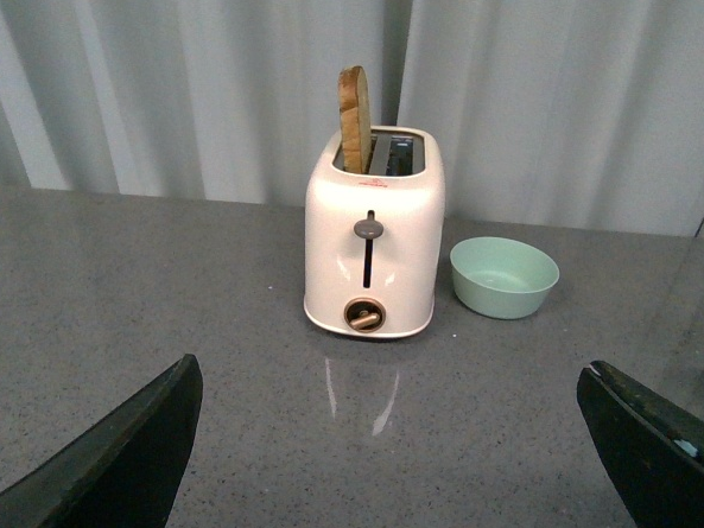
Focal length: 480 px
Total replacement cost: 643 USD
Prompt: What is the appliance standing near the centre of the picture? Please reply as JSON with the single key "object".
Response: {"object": "toaster"}

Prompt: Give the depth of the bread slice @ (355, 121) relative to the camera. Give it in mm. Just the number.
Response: 447

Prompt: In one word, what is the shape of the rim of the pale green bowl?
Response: Round

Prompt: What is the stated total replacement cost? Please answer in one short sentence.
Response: The total replacement cost is 643 USD.

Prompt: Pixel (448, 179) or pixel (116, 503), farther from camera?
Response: pixel (448, 179)

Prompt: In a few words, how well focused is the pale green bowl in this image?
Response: Clear and in focus

